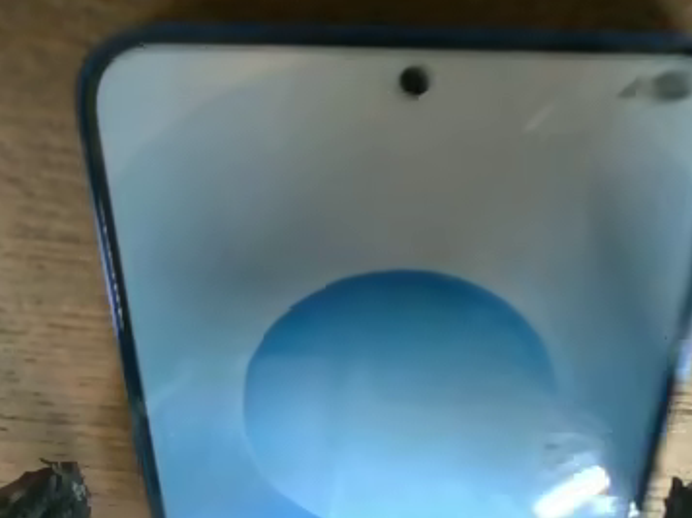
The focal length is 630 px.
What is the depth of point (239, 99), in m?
0.075
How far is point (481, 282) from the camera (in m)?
0.085
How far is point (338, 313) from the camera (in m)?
0.086
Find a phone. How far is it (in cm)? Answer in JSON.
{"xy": [408, 206], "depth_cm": 8.1}
